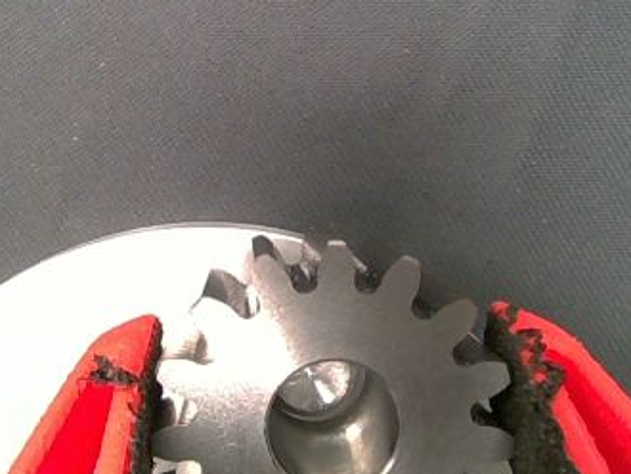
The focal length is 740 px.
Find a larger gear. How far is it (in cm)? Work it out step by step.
Location: (329, 429)
Edges: (179, 420), (494, 429)
Size in the image = √((494 - 179)² + (429 - 420)²) = 315 px
Actual size ≈ 3.5 cm
Depth = focal length · actual size / size in the image = 740 · 3.5 / 315 = 8.2 cm
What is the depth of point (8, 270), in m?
0.13
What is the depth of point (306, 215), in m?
0.13
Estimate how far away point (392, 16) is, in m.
0.14
